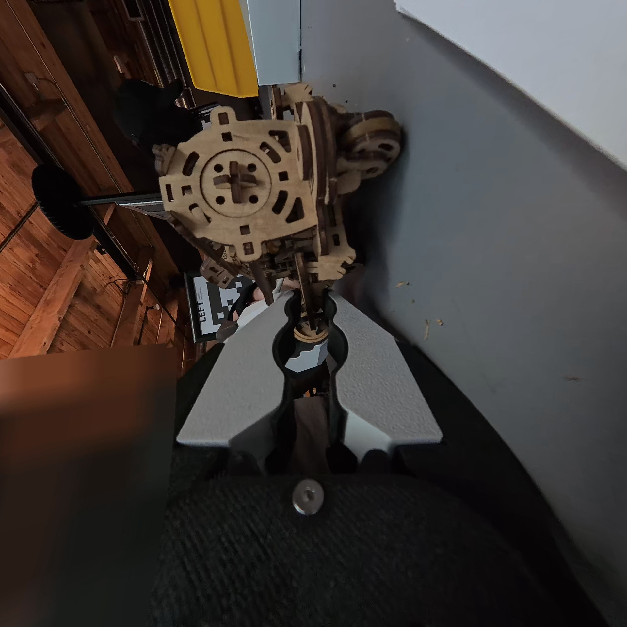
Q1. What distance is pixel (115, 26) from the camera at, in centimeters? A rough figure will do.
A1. 415cm

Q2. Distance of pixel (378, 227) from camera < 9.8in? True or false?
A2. true

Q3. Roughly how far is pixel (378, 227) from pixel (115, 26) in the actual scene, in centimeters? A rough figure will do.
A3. 681cm

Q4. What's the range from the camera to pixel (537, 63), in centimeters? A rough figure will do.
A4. 3cm

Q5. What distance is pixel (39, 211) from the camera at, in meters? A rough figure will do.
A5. 3.24m

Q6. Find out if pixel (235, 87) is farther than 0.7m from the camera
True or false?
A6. false

